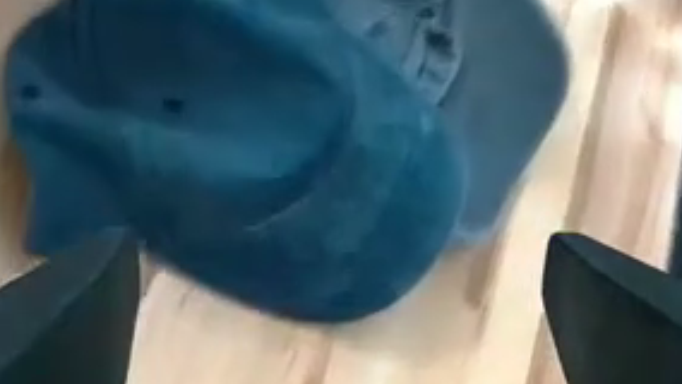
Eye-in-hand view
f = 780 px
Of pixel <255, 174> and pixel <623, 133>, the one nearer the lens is pixel <255, 174>.
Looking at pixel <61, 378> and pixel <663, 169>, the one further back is pixel <663, 169>.
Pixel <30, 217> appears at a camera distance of 12.4 in.
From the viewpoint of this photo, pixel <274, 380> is 15.0 in away.
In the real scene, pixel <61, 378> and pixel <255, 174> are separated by 10.5 in, point to point.
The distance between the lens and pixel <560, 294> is 4.2 in.
